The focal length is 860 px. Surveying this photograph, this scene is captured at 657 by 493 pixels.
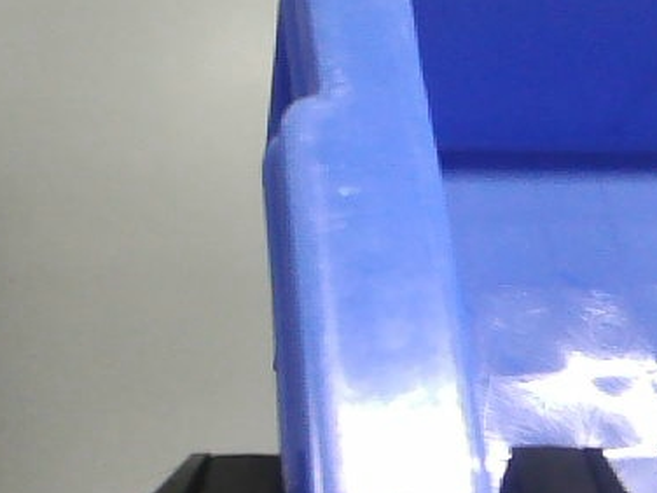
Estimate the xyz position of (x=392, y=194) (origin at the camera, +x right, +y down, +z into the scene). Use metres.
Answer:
(0.008, -0.006, 0.106)

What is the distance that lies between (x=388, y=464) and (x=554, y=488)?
1.8 cm

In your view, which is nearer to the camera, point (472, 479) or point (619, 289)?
point (472, 479)

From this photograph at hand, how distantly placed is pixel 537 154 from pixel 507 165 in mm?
12

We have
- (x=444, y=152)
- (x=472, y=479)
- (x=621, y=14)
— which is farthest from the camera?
(x=444, y=152)

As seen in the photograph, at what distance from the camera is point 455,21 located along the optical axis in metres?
0.264

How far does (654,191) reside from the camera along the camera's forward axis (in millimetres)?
319

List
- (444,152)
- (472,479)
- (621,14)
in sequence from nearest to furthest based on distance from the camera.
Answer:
(472,479) < (621,14) < (444,152)

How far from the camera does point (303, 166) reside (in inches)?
4.22

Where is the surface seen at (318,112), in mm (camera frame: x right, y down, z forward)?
(-1, -17, 111)

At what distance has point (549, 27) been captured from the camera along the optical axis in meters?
0.263

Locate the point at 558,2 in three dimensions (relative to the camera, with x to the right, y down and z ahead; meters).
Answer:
(0.068, -0.072, 0.252)

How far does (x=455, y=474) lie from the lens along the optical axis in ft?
0.294

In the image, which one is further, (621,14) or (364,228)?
(621,14)

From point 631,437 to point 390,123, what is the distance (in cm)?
20.5

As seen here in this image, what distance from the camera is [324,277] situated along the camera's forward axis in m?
0.100

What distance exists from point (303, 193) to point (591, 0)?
18.2cm

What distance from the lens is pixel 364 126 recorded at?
0.362 ft

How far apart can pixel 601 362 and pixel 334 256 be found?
0.214m

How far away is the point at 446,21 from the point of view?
0.869 feet

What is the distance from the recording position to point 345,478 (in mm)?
89

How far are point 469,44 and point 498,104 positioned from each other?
3.5cm

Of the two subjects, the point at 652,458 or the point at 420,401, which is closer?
the point at 420,401
